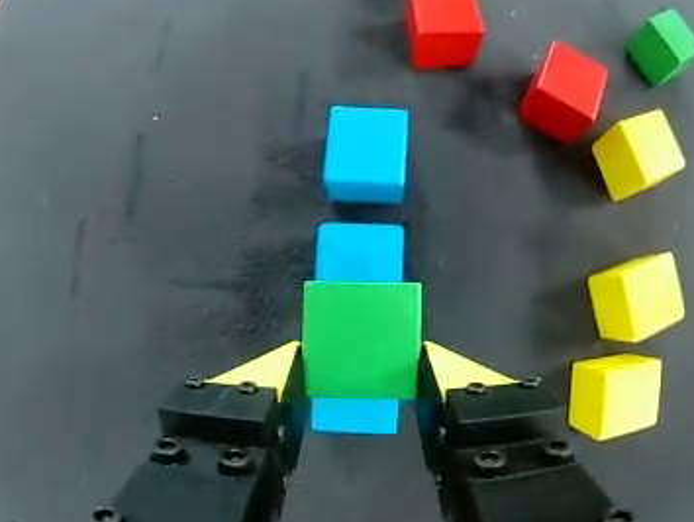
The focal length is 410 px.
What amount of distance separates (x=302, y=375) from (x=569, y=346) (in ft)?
0.405

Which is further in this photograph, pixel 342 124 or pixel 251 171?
pixel 251 171

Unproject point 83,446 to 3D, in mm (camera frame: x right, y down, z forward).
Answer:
(-140, 107, 174)

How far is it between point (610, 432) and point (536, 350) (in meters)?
0.052

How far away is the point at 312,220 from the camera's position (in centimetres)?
17.7

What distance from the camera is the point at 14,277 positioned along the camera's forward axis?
0.607 feet

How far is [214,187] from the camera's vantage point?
181mm

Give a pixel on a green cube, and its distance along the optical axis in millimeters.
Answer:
(361, 336), 110 millimeters

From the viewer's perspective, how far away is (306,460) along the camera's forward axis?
168mm

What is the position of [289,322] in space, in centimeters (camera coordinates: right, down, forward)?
(-2.4, 2.7, 17.4)

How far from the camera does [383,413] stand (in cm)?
13.9

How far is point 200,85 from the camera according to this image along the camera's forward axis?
0.615ft

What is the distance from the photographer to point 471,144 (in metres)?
0.176

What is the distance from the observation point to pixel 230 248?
7.02 inches

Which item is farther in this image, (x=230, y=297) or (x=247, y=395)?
(x=230, y=297)

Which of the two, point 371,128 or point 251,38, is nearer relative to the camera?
point 371,128

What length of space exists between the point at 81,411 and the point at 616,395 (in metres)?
0.248

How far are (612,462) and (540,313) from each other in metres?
0.093
